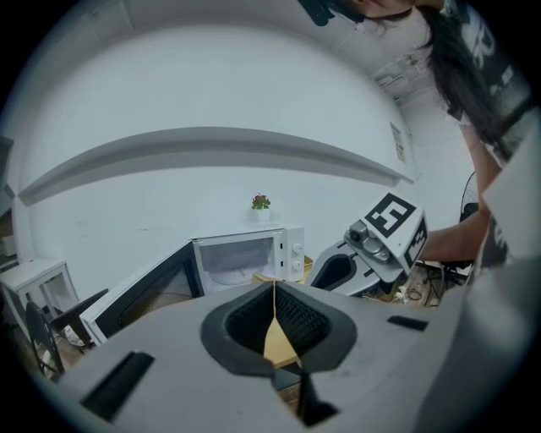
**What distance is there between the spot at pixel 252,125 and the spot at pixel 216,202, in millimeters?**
469 millimeters

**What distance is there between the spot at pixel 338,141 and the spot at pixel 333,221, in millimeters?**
625 millimeters

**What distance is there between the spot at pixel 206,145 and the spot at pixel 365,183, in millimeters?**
1446 millimeters

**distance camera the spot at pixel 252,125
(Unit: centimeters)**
58.6 centimeters

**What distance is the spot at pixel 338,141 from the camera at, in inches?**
30.6 inches

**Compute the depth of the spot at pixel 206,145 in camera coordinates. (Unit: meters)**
0.663 meters

